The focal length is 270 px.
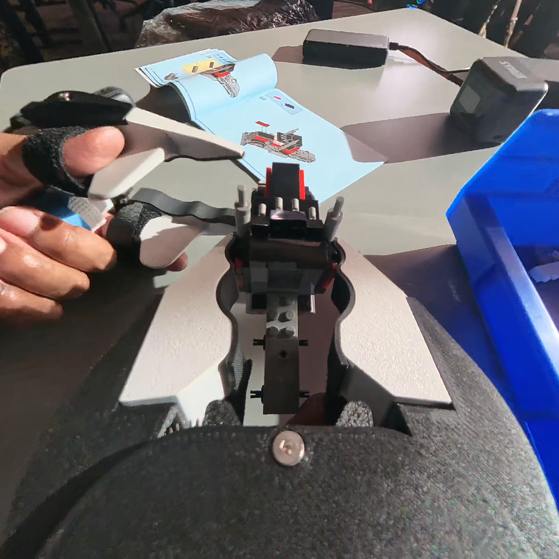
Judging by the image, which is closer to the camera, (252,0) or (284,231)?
(284,231)

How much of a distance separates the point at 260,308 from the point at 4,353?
17.4 centimetres

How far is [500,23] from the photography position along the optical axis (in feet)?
4.00

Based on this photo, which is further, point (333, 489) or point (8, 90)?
point (8, 90)

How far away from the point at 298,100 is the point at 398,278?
27.8 centimetres

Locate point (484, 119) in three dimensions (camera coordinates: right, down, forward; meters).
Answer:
(0.216, -0.170, 0.266)

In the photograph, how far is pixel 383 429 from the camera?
0.06 m

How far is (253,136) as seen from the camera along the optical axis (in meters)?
0.30

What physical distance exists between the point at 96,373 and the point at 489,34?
2151 mm

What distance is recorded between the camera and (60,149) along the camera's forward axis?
0.13 meters

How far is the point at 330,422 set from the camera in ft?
0.49

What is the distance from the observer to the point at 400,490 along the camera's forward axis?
0.05 metres

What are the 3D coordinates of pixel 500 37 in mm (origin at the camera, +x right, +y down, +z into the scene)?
(1126, -1234, 1255)

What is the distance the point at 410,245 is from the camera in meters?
0.22

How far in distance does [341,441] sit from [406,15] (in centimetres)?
76.2

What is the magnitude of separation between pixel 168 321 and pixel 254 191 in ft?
0.31

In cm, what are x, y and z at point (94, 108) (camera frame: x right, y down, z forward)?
(-10.0, -9.3, 14.4)

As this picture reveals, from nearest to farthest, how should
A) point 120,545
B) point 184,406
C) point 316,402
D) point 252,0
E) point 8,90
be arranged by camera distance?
point 120,545 → point 184,406 → point 316,402 → point 8,90 → point 252,0

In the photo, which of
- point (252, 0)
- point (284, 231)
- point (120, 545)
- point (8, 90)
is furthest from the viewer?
point (252, 0)

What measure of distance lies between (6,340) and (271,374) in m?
0.19

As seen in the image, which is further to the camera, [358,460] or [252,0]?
[252,0]

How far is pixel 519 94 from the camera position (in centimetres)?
23.7

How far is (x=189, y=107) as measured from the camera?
29.9 cm
